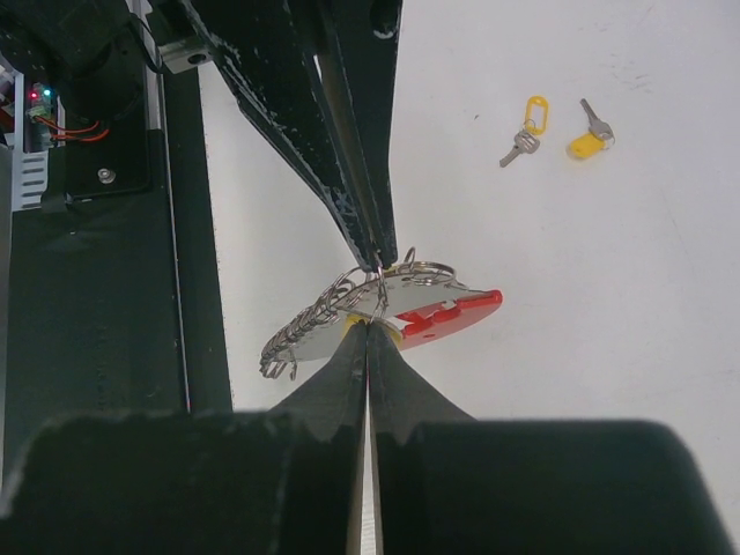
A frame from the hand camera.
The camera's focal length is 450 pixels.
Operator: Interpolating halfway from the red clip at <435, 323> toward the yellow tag at <586, 145>, is the new point to the right or left of where you started? Format: JSON
Robot: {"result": "right"}
Operator: Suppose the camera were aimed squarely at the yellow tag at <586, 145>. Which way, left or right, should it pan to center the red clip? Format: JSON
Robot: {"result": "left"}
Operator: Is the statement 'the silver key at <525, 141> is to the left of the gripper, as the camera sees it' false or true? Format: JSON
Robot: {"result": "false"}
